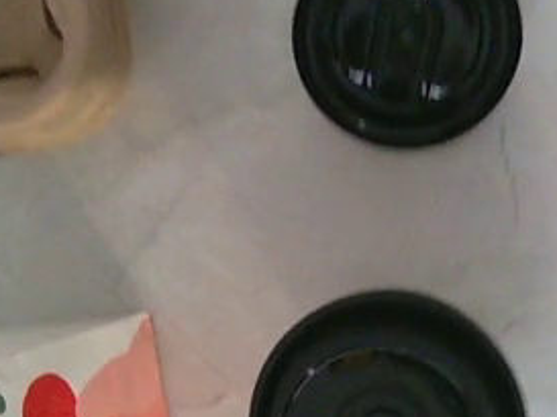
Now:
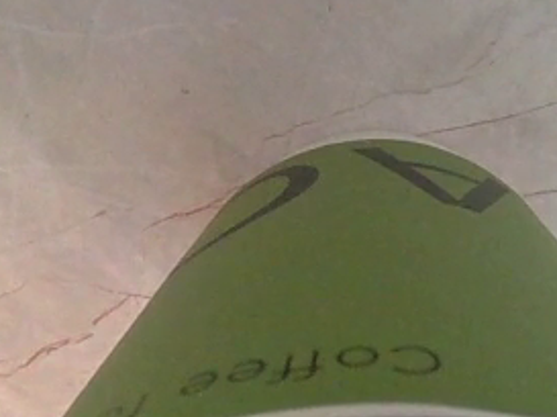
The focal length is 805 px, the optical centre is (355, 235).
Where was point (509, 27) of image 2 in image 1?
[469, 268]
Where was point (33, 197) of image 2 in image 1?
[276, 309]
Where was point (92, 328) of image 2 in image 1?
hidden
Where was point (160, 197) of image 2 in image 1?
hidden
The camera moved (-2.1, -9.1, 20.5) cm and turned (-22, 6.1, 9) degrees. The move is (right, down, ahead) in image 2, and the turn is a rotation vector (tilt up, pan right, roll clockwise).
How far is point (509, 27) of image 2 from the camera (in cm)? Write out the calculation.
In image 1: (469, 268)
Lens distortion: small
Corrected for the turn = (469, 268) rotated by (22, -6.1, -9) degrees = (365, -63)
Shift in x = 365 − 509 = -144 px
Pixels from centre = 365 − 355 = 10 px
Depth = (focal length × move right − pixels from centre × move ahead) / shift = (805 × (-2.1) − 10 × 20.5) / (-144) = (-1690.5 − 205) / (-144) = -1895.5 / (-144) = 13.2 cm
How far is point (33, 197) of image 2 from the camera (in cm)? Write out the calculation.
In image 1: (276, 309)
Lens distortion: small
Corrected for the turn = (276, 309) rotated by (22, -6.1, -9) degrees = (171, 12)
Shift in y = 12 − 197 = -185 px
Pixels from centre = 12 − 235 = -223 px
Depth = (focal length × move down − pixels from centre × move ahead) / shift = (805 × (-9.1) − (-223) × 20.5) / (-185) = (-7325.5 − (-4571.5)) / (-185) = -2754 / (-185) = 14.9 cm
